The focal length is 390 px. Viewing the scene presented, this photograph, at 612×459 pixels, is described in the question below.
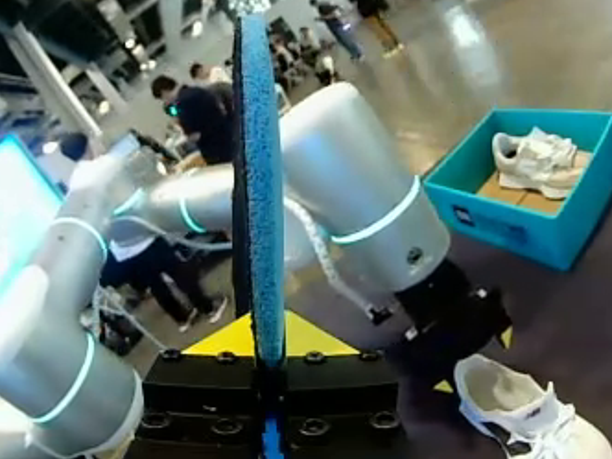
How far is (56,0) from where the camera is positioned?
4701mm

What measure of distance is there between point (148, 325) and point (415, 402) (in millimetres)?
3429

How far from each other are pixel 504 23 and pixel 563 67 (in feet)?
6.124

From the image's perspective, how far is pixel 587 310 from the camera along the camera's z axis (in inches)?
20.11

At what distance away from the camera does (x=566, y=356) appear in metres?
0.485

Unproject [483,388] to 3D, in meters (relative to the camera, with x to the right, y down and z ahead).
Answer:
(0.267, 0.245, 0.507)

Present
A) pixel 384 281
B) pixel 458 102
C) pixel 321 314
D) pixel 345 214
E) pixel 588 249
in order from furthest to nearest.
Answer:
pixel 458 102
pixel 321 314
pixel 588 249
pixel 384 281
pixel 345 214

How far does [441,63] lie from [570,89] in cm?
212.0

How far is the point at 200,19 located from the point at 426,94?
5.130 meters

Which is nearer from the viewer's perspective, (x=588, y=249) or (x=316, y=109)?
(x=316, y=109)

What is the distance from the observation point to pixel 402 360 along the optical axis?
2.304 feet

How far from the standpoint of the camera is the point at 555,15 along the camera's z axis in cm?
305.9

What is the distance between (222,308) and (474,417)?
2642mm

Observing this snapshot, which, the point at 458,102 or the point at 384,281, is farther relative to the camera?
the point at 458,102

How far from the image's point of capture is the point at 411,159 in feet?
9.710

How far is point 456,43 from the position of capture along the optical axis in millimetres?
4246

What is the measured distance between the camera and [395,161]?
0.327m

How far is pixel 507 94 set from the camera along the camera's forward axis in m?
2.691

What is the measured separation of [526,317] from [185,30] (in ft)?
25.199

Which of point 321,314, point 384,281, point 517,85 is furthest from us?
point 517,85

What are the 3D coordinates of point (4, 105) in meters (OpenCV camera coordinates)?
(-5.604, -2.100, 5.349)

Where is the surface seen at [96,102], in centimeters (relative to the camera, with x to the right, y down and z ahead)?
(-412.9, -241.8, 655.8)

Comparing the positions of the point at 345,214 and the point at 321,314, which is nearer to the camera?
the point at 345,214
